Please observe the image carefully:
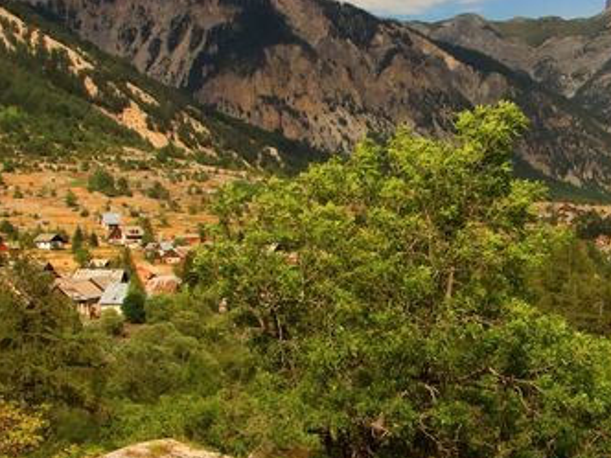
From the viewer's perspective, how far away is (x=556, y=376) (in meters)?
20.7

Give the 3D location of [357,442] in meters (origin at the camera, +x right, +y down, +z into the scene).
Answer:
(1.48, 5.54, 22.70)

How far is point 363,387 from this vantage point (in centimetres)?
2130

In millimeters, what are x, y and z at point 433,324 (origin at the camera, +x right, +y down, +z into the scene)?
(3187, 2376, 21002)

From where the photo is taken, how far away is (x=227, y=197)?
23167 millimetres

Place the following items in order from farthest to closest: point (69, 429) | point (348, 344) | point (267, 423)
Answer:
1. point (69, 429)
2. point (267, 423)
3. point (348, 344)

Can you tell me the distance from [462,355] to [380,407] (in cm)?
229

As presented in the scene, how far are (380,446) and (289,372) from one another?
318 centimetres

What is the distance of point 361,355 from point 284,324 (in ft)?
11.5

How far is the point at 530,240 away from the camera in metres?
21.0

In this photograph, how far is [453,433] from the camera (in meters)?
21.9

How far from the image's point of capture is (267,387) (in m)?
23.7

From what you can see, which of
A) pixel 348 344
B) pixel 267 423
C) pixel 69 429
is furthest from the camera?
pixel 69 429

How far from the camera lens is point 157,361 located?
6872cm

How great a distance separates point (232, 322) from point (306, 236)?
331 cm

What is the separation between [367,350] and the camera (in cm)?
2034

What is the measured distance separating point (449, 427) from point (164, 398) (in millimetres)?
31751

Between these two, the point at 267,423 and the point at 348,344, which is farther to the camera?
the point at 267,423

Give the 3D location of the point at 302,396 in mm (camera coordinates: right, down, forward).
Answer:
(93, 4050, 21488)

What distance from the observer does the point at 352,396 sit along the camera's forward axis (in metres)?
21.0

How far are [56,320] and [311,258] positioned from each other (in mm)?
40862

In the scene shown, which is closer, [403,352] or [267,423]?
[403,352]

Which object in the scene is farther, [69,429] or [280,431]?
[69,429]
